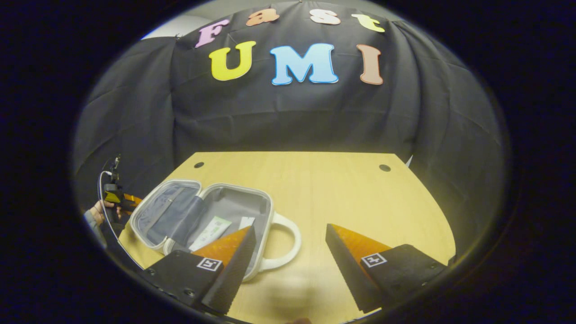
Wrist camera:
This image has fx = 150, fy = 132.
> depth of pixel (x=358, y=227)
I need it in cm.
about 32.8 centimetres
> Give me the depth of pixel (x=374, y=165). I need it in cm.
about 56.6 centimetres
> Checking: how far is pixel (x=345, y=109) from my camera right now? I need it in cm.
about 63.6 centimetres
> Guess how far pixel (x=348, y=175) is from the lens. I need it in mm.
about 520 millimetres
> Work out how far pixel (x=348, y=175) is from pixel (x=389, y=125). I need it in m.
about 0.484 metres
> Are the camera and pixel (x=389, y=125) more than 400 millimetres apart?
yes
